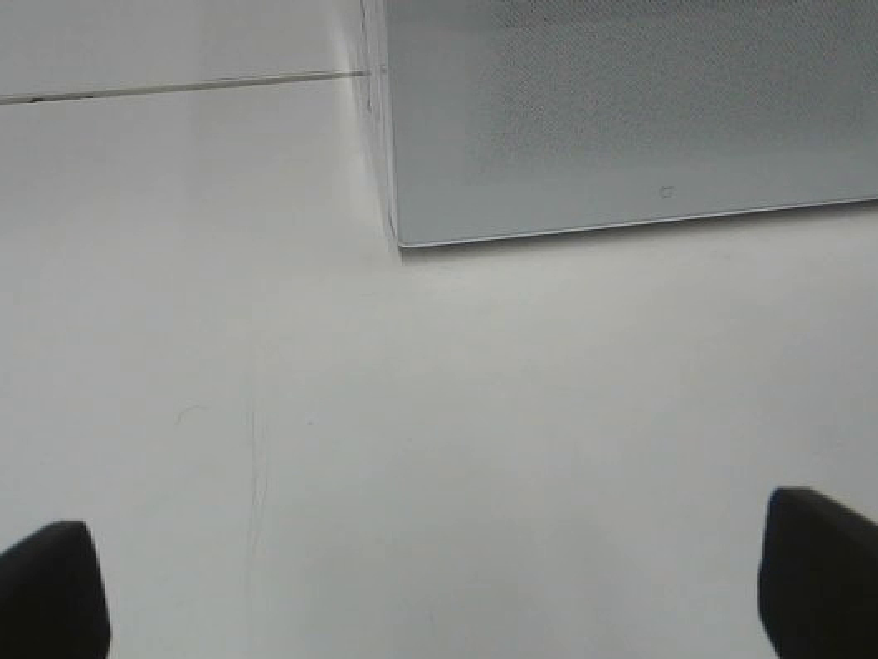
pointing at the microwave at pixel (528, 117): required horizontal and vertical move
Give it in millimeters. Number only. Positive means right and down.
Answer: [57, -38]
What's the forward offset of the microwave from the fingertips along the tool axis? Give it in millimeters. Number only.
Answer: 374
